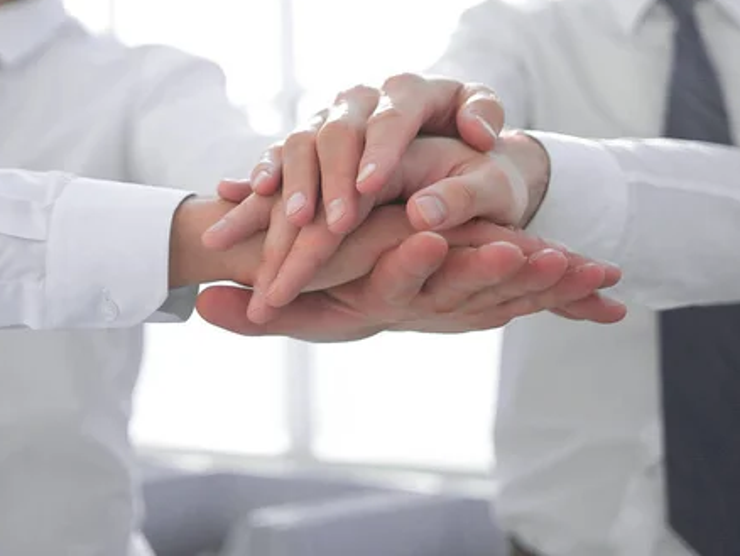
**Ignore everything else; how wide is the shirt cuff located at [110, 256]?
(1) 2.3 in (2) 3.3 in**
2

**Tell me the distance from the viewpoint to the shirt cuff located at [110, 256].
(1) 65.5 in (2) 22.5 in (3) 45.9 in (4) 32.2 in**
4

